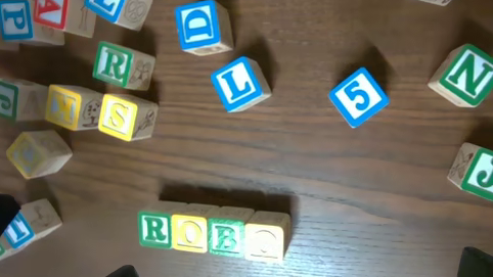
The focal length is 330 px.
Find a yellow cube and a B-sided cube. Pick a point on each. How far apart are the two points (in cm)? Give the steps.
Yellow cube: pixel (127, 118), depth ≈ 25.6 cm
B-sided cube: pixel (73, 104), depth ≈ 26.2 cm
Offset across the image ≈ 4.8 cm
Depth offset = 26.2 − 25.6 = 0.6 cm
Straight-line distance = √(offset across the image² + depth offset²) = √(4.8² + 0.6²) = 4.8 cm
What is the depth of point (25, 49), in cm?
29.6
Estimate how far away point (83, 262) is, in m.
0.325
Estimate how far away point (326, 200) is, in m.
0.270
